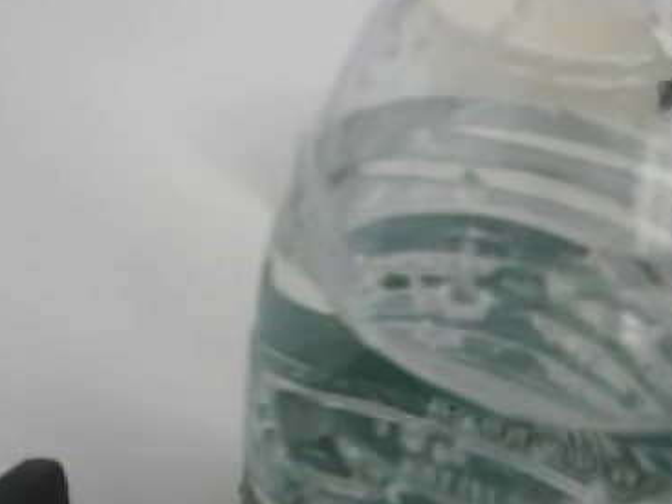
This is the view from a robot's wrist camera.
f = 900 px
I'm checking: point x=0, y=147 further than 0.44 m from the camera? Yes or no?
no
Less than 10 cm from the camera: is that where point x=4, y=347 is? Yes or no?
no
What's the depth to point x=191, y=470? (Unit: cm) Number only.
20
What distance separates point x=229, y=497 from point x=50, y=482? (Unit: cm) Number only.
10
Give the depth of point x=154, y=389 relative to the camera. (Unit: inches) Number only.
9
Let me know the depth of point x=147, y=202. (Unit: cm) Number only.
28
